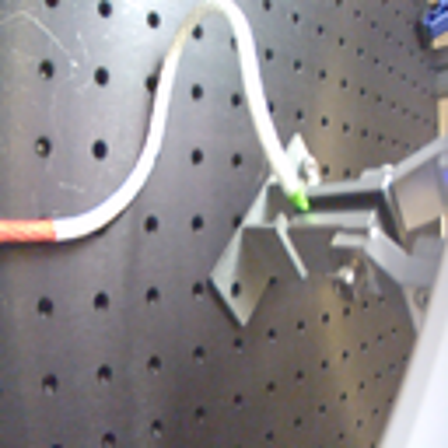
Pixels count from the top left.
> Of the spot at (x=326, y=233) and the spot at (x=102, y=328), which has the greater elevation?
The spot at (x=326, y=233)
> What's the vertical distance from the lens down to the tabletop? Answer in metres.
0.154 meters
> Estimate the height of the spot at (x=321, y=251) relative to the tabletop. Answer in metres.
0.071 meters
